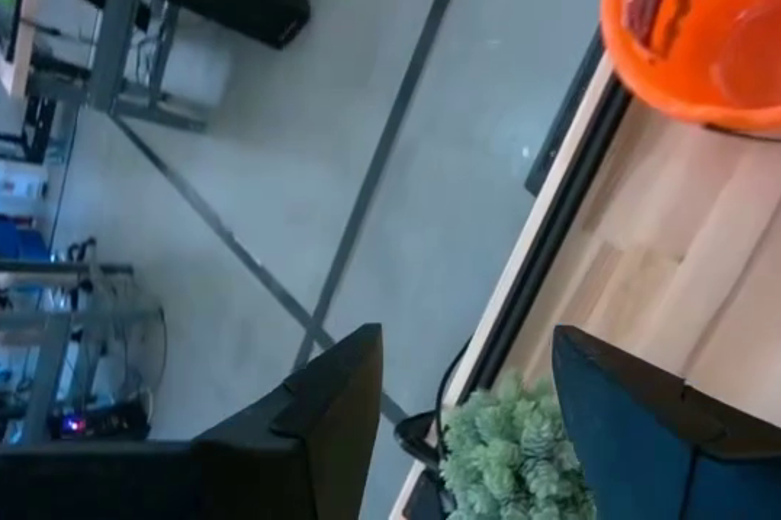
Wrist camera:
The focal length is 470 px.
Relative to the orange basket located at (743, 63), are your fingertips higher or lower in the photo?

lower

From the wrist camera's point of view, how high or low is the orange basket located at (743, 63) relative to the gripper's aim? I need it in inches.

up by 3.0

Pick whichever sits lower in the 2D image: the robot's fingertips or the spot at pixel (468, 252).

the robot's fingertips

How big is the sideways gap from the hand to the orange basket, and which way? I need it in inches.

right by 8.7

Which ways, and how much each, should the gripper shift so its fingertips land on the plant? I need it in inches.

right by 1.8, down by 7.2, forward by 6.1

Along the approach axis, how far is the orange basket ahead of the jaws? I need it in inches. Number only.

10.7

